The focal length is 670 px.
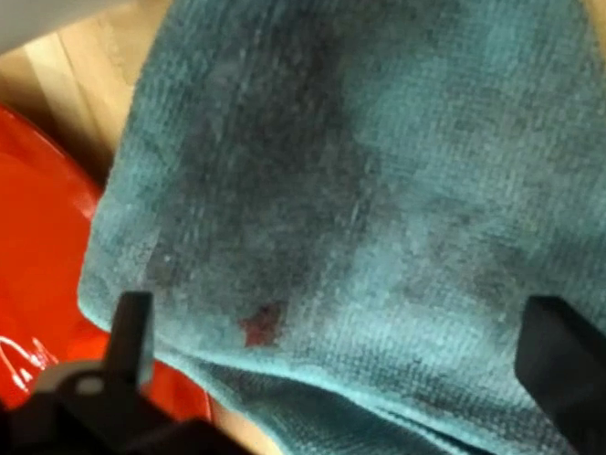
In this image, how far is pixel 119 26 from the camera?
238 millimetres

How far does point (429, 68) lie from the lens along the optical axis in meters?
0.15

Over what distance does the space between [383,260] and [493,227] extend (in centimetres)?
2.7

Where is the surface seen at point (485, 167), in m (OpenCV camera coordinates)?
(0.041, -0.014, 0.160)

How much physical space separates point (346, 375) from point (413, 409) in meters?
0.02

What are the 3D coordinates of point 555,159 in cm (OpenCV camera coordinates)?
(5.4, -1.5, 15.6)

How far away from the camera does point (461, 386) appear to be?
0.18m

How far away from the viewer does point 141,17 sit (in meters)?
0.23

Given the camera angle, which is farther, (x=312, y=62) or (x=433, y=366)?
(x=433, y=366)

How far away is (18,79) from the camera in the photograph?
289 millimetres

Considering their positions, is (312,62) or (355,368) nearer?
(312,62)

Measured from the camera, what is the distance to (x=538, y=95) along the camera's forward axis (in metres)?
0.15

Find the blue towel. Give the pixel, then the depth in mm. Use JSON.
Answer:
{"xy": [405, 145], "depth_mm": 162}

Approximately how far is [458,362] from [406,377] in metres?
0.01

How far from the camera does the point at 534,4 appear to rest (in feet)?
0.49

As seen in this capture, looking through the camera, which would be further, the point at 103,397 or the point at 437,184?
the point at 437,184

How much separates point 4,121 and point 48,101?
0.077ft

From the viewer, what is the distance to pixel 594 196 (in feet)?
0.51
